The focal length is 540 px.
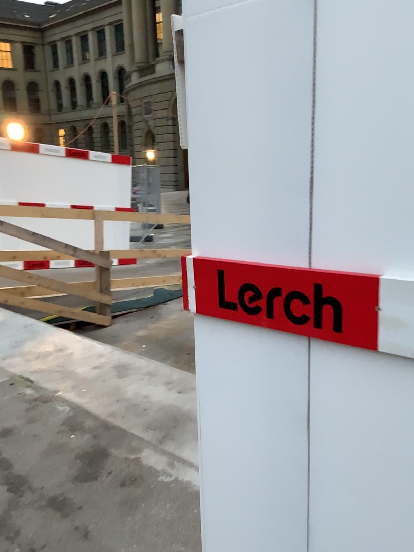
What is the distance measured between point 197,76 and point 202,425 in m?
0.90

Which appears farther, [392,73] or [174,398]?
[174,398]

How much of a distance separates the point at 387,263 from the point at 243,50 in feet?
1.79

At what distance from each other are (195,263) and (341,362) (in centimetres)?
46

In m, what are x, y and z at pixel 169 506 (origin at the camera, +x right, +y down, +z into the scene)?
(-0.15, 0.92, 2.11)

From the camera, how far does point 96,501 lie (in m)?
2.16

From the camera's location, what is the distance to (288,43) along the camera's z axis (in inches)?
42.4

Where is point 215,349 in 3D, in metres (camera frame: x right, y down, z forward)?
(0.02, 0.19, 1.37)

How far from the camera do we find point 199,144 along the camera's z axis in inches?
51.7

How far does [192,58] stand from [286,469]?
3.26ft

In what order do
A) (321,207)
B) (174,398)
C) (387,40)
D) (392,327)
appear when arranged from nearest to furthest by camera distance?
(387,40) → (392,327) → (321,207) → (174,398)

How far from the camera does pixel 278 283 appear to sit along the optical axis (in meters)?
1.16

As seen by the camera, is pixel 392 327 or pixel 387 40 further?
pixel 392 327

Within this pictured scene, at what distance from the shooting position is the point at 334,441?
3.84 ft

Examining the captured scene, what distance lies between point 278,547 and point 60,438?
1620 mm

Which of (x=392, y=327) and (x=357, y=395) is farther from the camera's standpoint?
(x=357, y=395)

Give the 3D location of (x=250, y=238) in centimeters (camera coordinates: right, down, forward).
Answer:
(10, -9, 123)

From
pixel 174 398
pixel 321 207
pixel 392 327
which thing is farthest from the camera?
pixel 174 398

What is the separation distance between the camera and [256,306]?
123 centimetres

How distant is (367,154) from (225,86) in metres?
0.38

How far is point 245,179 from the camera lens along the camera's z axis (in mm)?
1216

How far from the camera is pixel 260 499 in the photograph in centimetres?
135

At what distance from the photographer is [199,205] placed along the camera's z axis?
134cm
